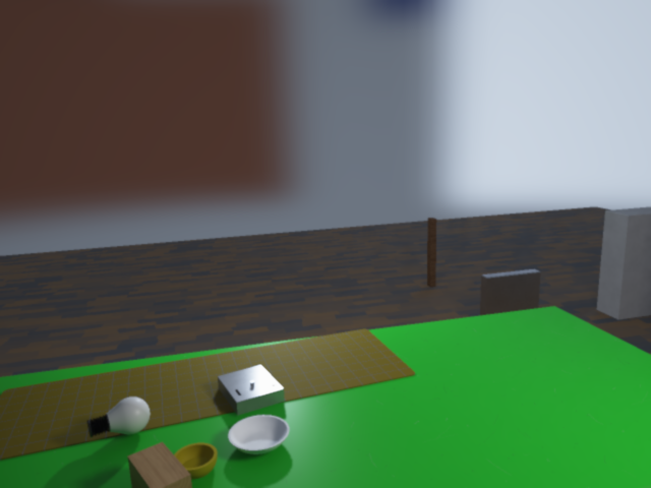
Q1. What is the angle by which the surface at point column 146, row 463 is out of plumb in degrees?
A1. About 90°.

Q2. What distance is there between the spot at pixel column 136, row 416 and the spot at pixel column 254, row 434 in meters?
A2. About 0.170 m.

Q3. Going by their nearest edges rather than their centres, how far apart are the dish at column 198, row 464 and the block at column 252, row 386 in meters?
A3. About 0.098 m.

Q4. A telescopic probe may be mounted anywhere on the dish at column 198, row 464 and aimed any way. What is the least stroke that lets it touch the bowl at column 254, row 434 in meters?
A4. About 0.021 m.

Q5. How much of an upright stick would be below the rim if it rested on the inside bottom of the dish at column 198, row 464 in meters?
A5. About 0.016 m.

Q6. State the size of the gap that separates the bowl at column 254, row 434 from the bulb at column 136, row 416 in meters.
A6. About 0.128 m.

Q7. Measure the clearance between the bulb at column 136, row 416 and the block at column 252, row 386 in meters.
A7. About 0.121 m.

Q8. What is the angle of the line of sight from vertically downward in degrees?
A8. About 77°.

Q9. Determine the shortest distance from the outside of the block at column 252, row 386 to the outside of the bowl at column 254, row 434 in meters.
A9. About 0.043 m.

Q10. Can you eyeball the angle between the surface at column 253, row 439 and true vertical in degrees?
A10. About 89°.

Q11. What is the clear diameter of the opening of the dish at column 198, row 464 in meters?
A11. About 0.049 m.

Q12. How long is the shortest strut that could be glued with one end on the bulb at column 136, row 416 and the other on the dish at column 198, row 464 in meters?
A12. About 0.090 m.

